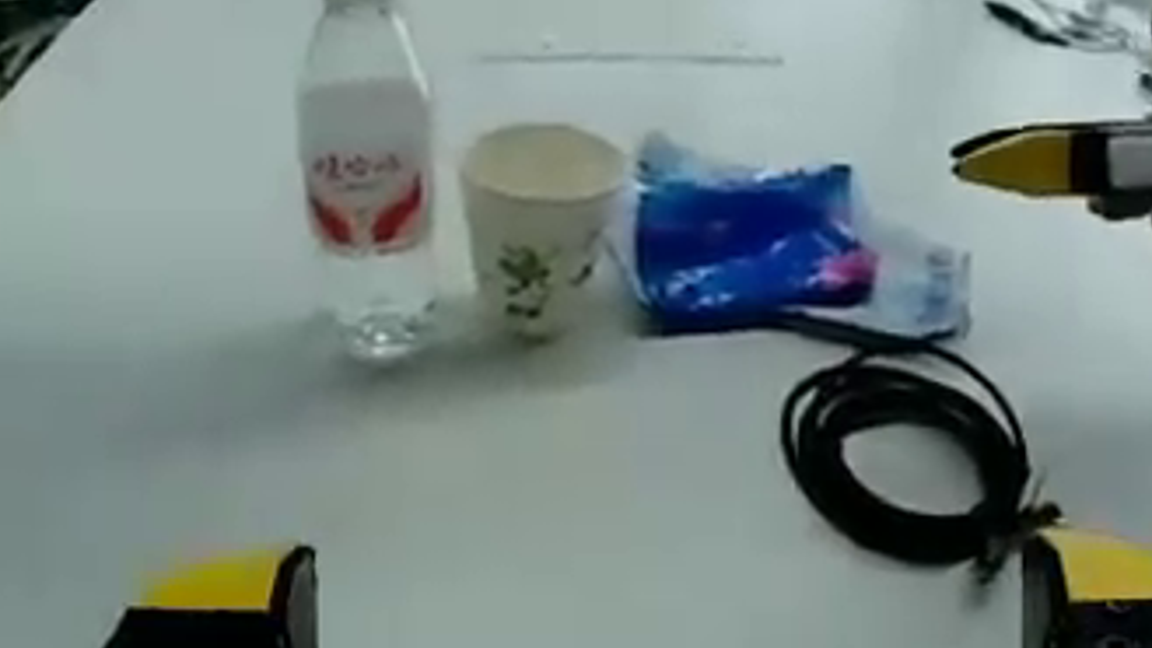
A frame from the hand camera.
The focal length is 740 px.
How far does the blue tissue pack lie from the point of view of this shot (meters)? 0.392 m
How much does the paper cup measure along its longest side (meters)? 0.100 m
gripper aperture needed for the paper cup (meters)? 0.057 m
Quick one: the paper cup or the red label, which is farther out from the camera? the paper cup
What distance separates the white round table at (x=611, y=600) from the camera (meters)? 0.237 m
